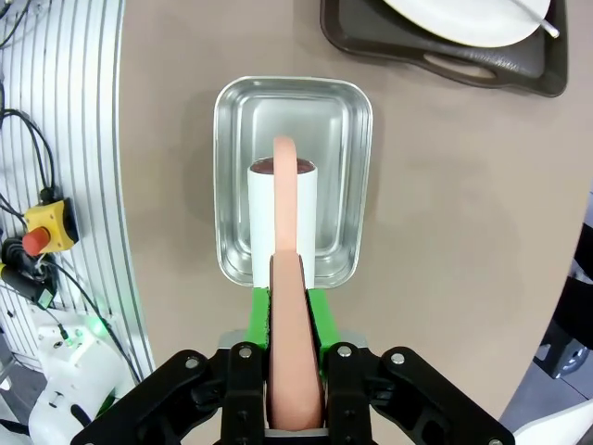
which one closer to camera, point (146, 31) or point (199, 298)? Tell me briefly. Pretty sure it's point (146, 31).
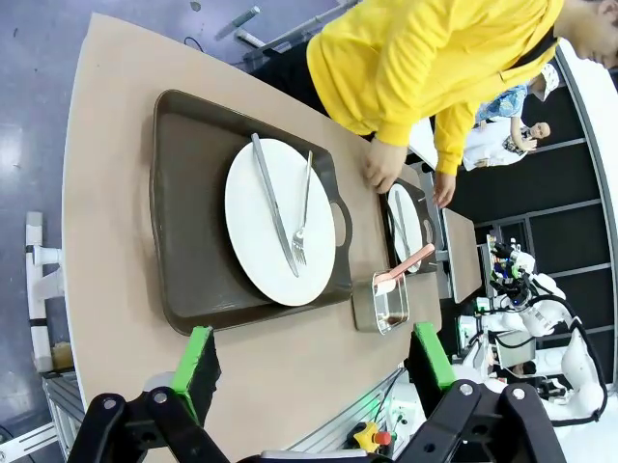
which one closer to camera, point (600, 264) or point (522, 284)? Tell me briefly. Pretty sure it's point (522, 284).
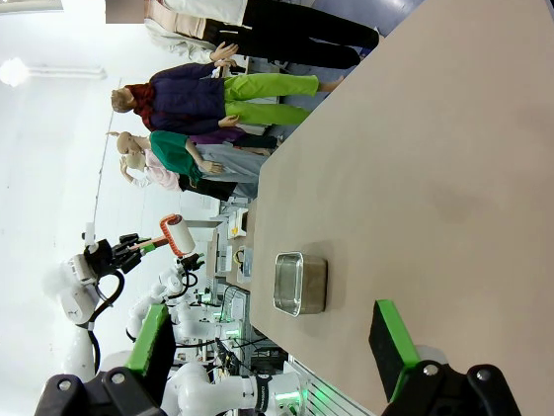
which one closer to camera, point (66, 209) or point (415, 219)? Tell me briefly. Pretty sure it's point (415, 219).
